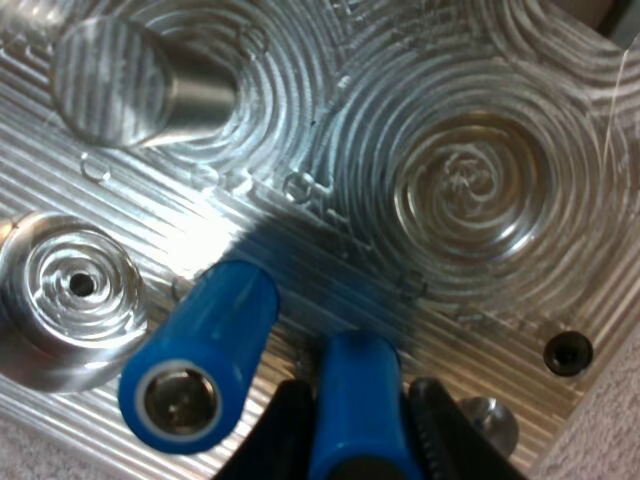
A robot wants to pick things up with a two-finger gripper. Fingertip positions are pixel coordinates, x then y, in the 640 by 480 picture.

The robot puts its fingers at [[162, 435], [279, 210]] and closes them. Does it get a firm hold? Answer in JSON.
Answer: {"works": true}

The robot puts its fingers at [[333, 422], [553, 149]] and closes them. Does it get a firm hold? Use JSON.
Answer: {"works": false, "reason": "misses"}

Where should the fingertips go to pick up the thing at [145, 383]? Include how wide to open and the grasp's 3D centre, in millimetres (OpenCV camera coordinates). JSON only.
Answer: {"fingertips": [[118, 274], [314, 372]], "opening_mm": 41, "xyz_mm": [-21, 14, 115]}

